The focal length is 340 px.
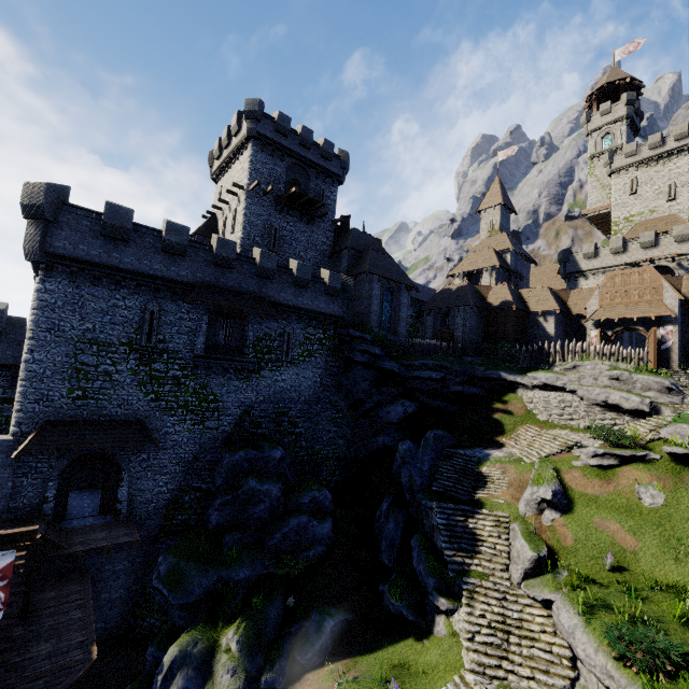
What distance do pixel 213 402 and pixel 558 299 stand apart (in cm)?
3607

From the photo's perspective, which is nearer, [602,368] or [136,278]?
[136,278]

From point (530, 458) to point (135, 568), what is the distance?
2482cm

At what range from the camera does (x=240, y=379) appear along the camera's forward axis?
2402cm

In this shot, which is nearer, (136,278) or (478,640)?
(478,640)

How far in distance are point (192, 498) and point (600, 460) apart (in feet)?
78.1

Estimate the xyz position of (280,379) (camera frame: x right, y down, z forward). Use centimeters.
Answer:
(-482, 263, 2592)

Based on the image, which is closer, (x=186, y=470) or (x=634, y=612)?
(x=634, y=612)

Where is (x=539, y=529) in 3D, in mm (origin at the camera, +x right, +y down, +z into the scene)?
(10014, 9463, 17656)

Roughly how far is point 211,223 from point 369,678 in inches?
1447

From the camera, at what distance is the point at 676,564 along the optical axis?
46.6ft

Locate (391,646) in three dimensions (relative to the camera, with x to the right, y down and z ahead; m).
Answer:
(2.21, 14.23, 16.23)

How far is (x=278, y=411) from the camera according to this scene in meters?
25.4

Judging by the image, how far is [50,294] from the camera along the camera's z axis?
17812 millimetres

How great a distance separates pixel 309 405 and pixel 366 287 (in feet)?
38.7

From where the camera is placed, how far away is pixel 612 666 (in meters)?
10.7

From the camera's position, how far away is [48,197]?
56.4 ft

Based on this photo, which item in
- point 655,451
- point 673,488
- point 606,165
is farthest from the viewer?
point 606,165

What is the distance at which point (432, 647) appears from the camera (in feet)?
49.6

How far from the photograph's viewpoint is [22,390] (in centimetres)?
1719

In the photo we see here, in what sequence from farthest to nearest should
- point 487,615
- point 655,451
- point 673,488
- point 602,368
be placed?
point 602,368 → point 655,451 → point 673,488 → point 487,615

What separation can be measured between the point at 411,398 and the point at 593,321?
1903 centimetres

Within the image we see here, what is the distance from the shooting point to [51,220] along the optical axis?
57.1 feet
